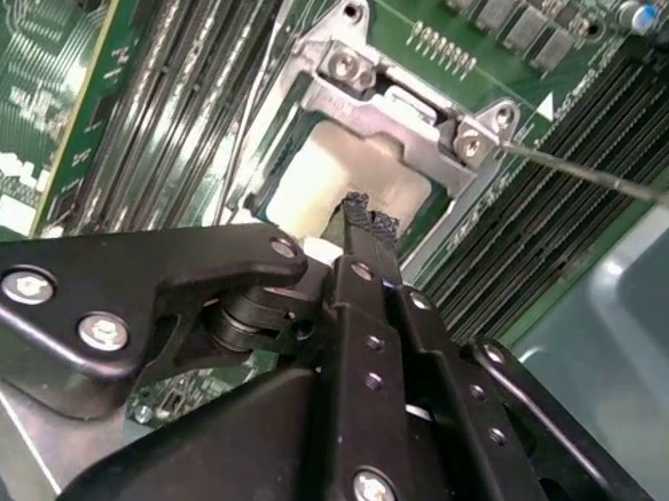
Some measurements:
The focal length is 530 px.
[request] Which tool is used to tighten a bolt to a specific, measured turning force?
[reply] A torque wrench
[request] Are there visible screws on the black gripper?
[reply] Yes, several
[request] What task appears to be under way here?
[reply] The gripper seems to be working on the processor socket of a computer board.
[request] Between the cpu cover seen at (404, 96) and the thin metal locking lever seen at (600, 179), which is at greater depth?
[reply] the cpu cover
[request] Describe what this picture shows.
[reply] A black mechanical gripper reaches toward a silvery metal processor socket on a green circuit board, with rows of long dark slots on either side.
